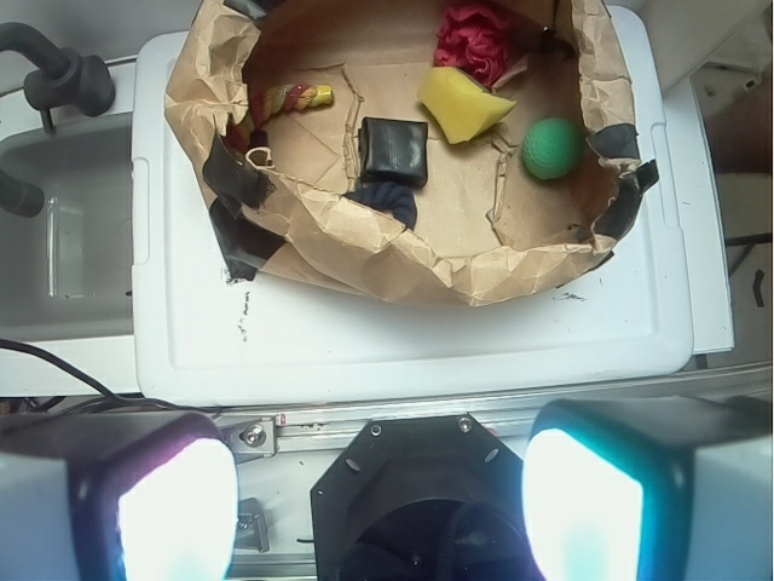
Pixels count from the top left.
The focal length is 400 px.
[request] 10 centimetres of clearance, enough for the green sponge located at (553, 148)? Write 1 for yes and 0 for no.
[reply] 1
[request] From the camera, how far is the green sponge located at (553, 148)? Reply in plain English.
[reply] The estimated depth of the green sponge located at (553, 148) from the camera is 26.8 centimetres.
